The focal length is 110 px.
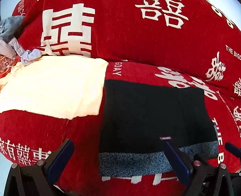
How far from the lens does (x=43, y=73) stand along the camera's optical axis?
34.5cm

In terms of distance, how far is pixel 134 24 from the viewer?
0.389m

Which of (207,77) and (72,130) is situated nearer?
(72,130)

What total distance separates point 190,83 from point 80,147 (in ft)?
1.683

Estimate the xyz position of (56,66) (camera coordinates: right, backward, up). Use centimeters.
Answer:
(-27.2, -39.3, 14.4)

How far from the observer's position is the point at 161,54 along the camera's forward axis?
1.487 ft

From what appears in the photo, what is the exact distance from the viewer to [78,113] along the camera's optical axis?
0.258 m

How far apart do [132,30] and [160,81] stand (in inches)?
10.09

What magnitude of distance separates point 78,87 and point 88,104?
0.084 meters

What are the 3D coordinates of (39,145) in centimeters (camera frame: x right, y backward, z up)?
(-20.2, -19.1, -11.3)

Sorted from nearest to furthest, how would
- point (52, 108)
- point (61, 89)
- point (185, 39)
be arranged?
point (52, 108)
point (61, 89)
point (185, 39)

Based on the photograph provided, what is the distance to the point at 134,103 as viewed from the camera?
0.214 metres

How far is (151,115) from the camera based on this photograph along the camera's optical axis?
0.652 ft

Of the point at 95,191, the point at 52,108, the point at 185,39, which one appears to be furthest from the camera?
the point at 185,39

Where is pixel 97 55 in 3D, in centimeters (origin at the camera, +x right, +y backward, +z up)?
(-11.2, -49.2, 21.3)

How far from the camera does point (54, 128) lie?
0.736 feet

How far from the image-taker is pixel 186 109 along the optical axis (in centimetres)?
21.2

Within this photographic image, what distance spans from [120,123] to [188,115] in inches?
5.94

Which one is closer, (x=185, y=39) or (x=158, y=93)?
(x=158, y=93)

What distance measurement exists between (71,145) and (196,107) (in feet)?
0.882

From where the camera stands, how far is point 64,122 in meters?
0.239

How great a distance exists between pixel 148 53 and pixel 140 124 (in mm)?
389

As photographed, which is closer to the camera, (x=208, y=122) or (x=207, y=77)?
(x=208, y=122)
